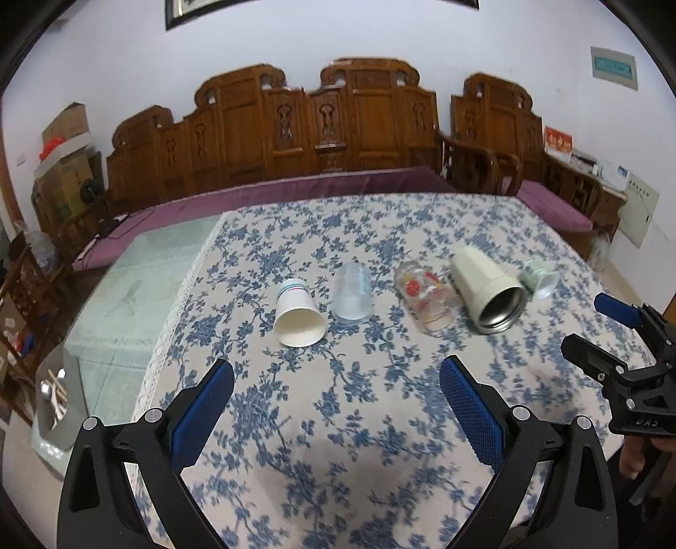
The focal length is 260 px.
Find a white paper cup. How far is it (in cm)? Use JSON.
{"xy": [298, 316], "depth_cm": 33.2}
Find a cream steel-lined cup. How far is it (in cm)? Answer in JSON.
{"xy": [486, 287], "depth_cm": 31.5}
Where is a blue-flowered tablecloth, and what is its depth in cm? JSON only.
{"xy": [320, 422], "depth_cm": 27.3}
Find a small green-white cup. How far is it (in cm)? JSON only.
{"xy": [538, 276], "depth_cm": 36.1}
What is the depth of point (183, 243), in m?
0.622
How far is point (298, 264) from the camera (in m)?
0.503
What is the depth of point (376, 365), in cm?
32.9
